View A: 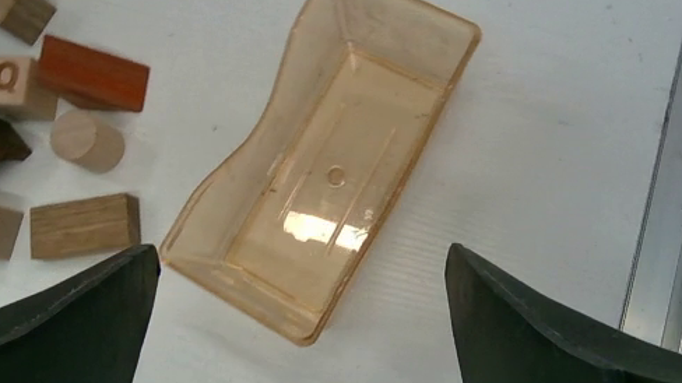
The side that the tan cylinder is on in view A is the left.
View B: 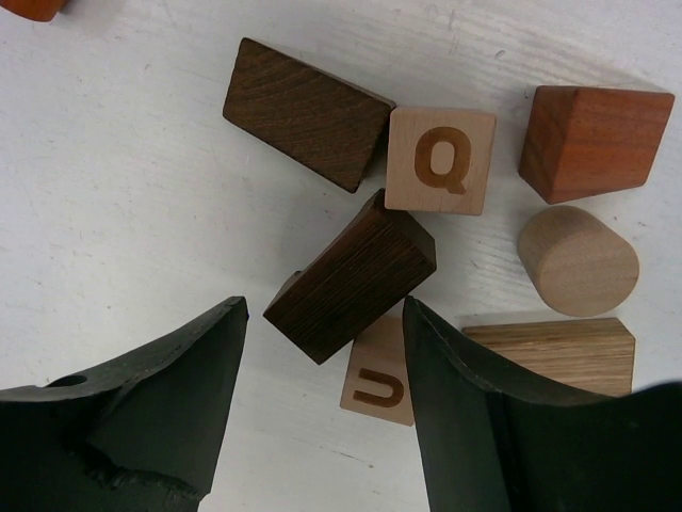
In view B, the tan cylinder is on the right.
